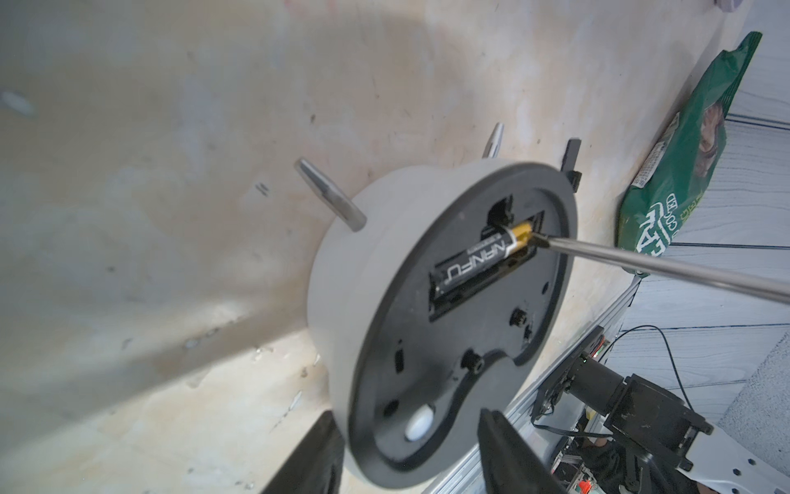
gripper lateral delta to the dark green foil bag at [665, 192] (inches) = right: 11
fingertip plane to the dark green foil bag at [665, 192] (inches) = 9
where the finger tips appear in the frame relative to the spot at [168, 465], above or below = above
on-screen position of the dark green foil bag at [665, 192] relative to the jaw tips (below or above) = above
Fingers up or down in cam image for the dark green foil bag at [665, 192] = up
